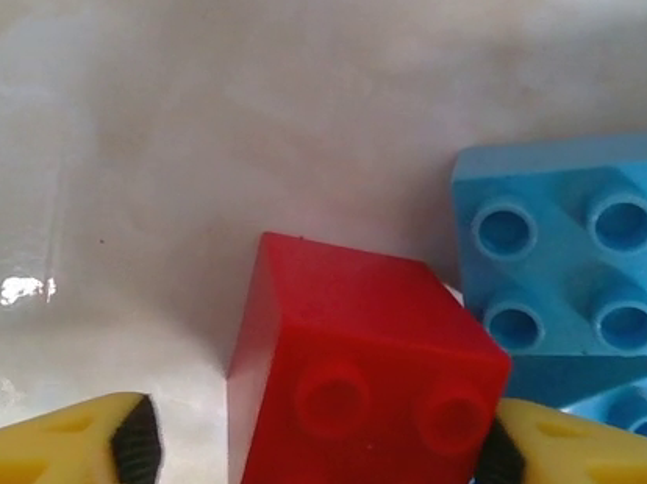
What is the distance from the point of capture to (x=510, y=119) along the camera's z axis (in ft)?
0.37

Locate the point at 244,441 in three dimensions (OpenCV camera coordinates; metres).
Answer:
(-0.011, 0.026, 0.083)

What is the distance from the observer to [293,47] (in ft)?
0.33

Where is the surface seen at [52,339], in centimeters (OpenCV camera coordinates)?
(-4.9, 1.8, 11.1)

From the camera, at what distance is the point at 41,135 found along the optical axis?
10.0 centimetres

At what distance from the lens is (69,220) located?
10.5 centimetres

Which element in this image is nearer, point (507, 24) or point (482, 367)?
point (482, 367)

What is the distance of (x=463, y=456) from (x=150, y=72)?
0.247ft

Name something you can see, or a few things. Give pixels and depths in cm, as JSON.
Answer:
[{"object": "red brick", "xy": [360, 392], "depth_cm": 7.5}, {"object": "counter", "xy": [133, 56], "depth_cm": 9.8}]

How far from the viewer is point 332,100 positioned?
106 millimetres

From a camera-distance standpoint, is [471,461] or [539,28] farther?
[539,28]

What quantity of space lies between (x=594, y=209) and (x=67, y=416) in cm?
7.7

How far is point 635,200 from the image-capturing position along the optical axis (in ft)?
0.28

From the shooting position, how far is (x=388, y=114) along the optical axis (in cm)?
10.8

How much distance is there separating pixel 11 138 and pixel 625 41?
10.9cm

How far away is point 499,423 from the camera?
84 millimetres

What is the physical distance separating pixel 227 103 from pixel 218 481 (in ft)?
0.25
